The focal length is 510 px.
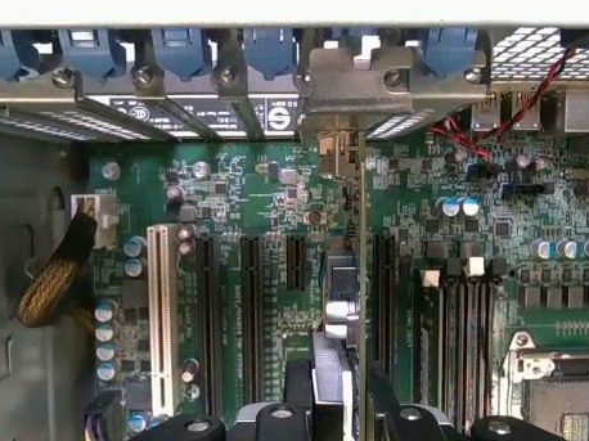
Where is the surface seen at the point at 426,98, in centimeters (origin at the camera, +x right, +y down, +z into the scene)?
(3.3, -3.1, 12.6)

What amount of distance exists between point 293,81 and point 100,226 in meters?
0.126

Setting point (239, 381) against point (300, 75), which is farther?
point (239, 381)

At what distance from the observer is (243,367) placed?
238 mm

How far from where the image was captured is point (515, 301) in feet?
0.789

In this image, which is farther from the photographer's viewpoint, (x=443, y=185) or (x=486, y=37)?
(x=443, y=185)

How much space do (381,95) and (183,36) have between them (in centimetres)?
4.7

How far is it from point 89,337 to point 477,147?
0.203 meters

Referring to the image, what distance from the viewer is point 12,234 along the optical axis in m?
0.183

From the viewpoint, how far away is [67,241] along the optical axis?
17.8cm

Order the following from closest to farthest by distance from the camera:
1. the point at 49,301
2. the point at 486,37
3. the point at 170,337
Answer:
the point at 486,37, the point at 49,301, the point at 170,337

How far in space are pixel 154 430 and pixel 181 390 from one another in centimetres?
14.7

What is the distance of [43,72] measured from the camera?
0.123 m

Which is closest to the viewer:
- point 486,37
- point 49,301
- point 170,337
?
point 486,37

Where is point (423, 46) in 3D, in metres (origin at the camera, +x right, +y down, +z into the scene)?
(0.029, -0.039, 0.114)

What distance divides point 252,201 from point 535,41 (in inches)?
5.27

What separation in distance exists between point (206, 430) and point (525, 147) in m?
0.200

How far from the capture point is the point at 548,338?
0.242m

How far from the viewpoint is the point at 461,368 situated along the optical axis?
239mm

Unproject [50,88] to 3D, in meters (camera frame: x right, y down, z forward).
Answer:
(-0.060, -0.033, 0.124)

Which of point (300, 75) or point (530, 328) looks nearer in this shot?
point (300, 75)

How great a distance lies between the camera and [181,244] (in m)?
0.226

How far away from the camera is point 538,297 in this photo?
0.764 ft
